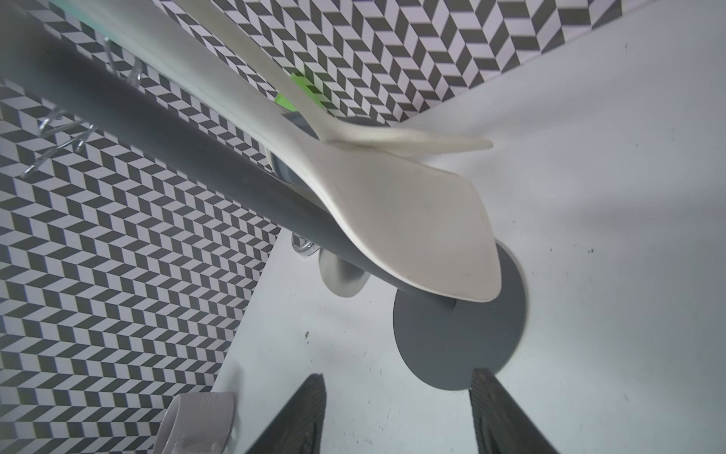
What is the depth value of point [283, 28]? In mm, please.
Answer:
Depth: 393 millimetres.
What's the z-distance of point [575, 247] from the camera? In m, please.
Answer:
Roughly 0.19 metres from the viewpoint.
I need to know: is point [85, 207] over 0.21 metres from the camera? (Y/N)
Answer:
Y.
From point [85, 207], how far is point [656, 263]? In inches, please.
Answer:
Somewhere around 30 inches.
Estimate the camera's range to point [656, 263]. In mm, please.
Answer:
The depth is 161 millimetres.
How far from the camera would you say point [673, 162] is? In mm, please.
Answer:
Close to 176 millimetres.
